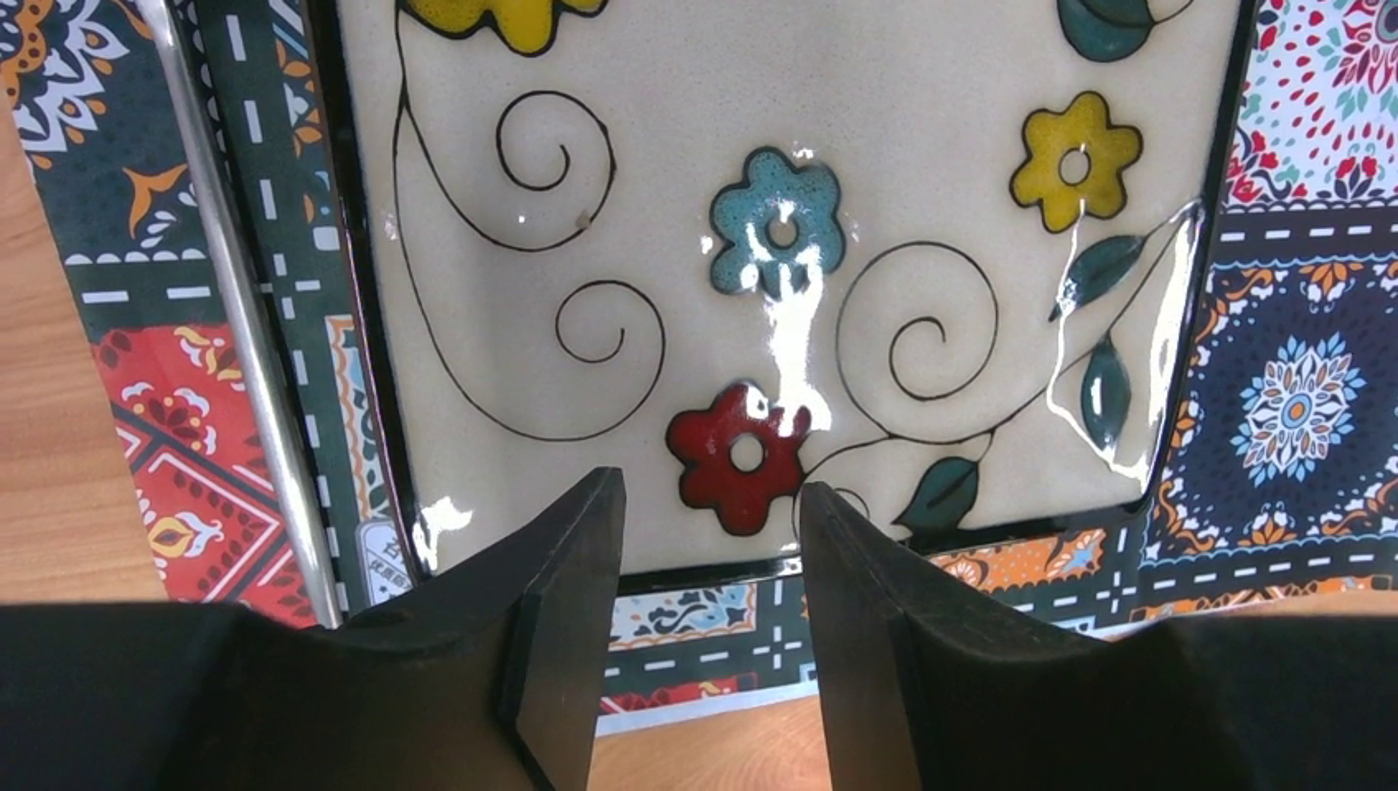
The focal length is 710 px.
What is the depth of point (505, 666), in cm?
6.8
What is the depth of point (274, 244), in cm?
15.8
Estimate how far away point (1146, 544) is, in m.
0.237
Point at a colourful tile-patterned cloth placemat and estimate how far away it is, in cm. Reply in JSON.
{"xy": [1268, 523], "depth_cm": 24.5}
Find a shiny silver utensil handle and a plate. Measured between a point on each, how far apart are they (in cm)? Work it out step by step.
Shiny silver utensil handle: at (264, 378), depth ≈ 16.3 cm
Plate: at (778, 246), depth ≈ 17.4 cm
Gap in the image plane ≈ 12.4 cm
Depth gap = 17.4 − 16.3 = 1.1 cm
Distance = √(gap in the image plane² + depth gap²) = √(12.4² + 1.1²) = 12.4 cm
